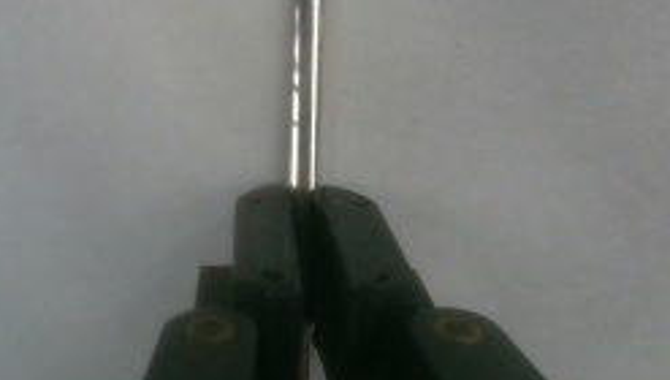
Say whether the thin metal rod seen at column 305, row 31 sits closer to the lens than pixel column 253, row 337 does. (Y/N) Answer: N
